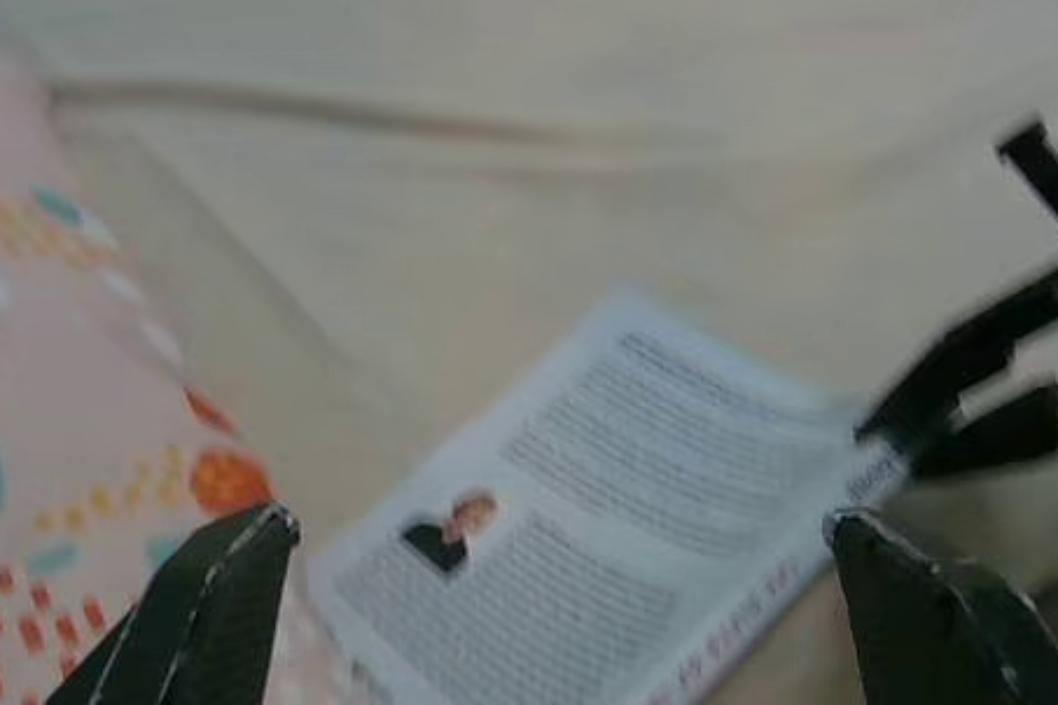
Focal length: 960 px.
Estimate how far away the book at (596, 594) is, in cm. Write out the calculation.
True size ~ 12.7 cm
Endpoints: (446, 444), (700, 699)
Size in pixels = sqrt((700 - 446)**2 + (699 - 444)**2) = 360 px
Distance from the camera = focal length * true size / size in pixels = 960 * 12.7 / 360 = 33.9 cm
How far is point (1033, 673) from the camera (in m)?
0.08
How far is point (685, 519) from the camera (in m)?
0.32
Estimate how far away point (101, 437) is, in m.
0.26
